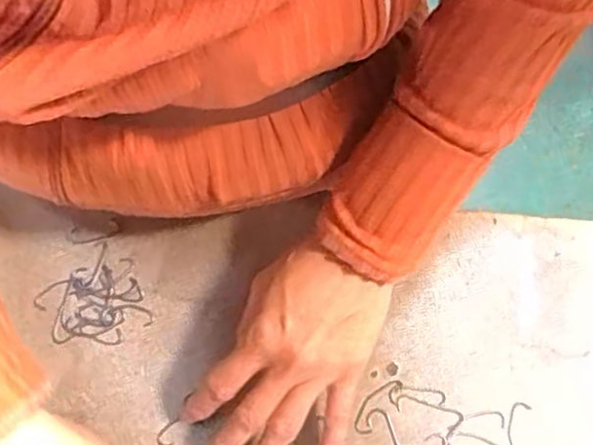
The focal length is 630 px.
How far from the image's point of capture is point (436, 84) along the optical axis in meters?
0.308

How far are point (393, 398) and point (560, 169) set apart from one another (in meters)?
1.067

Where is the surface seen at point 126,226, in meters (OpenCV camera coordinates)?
(-0.111, 0.003, 0.440)

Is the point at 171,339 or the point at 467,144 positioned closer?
the point at 467,144

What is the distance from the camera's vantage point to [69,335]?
423 mm

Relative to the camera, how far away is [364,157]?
335 millimetres

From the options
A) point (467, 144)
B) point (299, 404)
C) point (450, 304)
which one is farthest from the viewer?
point (450, 304)

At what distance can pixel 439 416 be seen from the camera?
376 mm

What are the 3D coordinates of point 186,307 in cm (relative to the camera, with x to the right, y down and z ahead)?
(-6.9, 5.5, 41.9)

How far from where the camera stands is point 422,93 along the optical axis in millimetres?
314

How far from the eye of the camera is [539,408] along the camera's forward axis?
36.7 cm

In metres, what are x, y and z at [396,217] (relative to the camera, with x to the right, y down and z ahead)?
(0.054, -0.002, 0.326)

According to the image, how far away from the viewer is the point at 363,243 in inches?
13.03

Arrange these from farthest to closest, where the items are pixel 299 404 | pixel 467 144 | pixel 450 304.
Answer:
1. pixel 450 304
2. pixel 299 404
3. pixel 467 144

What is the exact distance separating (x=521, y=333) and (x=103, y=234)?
0.282m

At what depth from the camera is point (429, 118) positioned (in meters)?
0.311

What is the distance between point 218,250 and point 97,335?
9.3 centimetres

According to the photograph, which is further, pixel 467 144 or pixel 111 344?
pixel 111 344

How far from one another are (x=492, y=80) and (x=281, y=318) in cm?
16.2

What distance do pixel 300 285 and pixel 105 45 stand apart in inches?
6.36

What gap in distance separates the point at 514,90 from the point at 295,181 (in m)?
0.125

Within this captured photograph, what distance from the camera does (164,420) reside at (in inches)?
15.76
